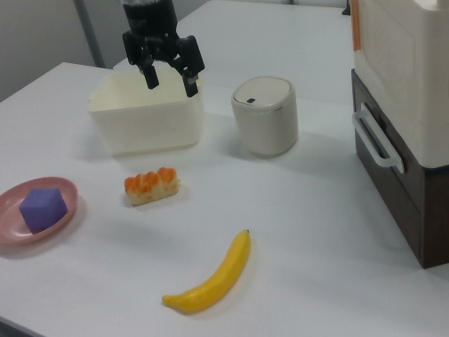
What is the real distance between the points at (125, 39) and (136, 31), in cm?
7.5
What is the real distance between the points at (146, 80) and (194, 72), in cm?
12.5
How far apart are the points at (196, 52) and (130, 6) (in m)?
0.124
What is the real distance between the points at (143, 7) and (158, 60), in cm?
9.7
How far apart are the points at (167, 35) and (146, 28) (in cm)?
3.5
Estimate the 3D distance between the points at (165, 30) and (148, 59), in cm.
8.8
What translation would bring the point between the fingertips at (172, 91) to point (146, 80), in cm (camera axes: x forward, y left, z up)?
0.8, 4.8, 1.9
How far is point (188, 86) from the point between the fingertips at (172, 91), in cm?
5.4
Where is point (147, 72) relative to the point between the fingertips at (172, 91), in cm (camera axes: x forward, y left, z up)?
0.2, 4.5, 3.2
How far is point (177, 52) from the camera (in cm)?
87.9
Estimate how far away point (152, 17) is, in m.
0.825
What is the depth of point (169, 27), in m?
0.846
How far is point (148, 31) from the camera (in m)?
0.835
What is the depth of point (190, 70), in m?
0.857
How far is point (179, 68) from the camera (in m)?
0.870
